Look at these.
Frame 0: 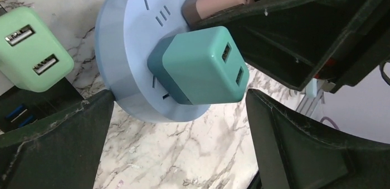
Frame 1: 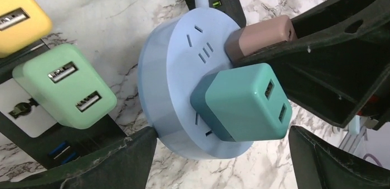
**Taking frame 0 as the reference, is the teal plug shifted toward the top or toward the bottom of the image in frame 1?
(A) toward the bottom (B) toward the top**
A

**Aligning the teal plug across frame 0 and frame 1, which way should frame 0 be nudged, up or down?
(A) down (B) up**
A

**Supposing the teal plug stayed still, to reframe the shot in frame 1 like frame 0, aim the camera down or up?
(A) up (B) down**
B

